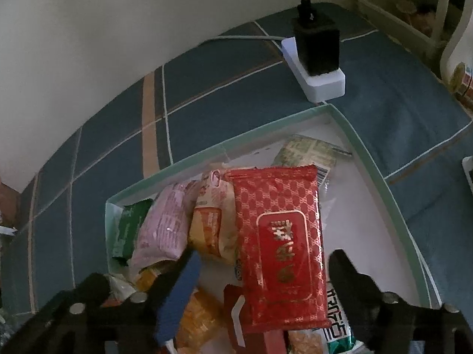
The red packet at (281, 257) is roughly 2 inches across.
Seen from the camera, of the red packet at (281, 257) and the green packet at (132, 218) the further one is the green packet.
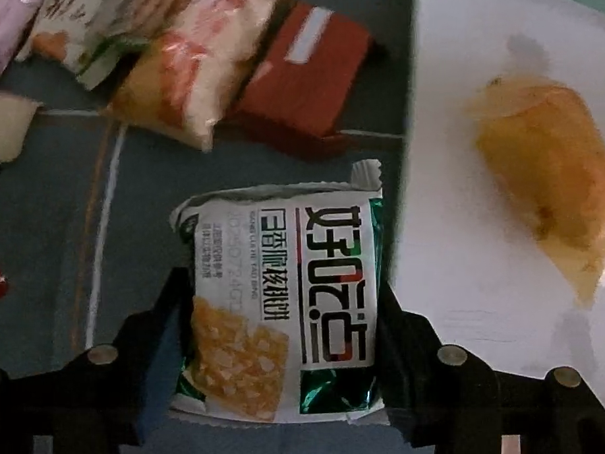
The green packet at (285, 260) is roughly 2 inches across.
Seen from the camera, of the white tray at (453, 222) and the green packet at (285, 260) the further one is the white tray.
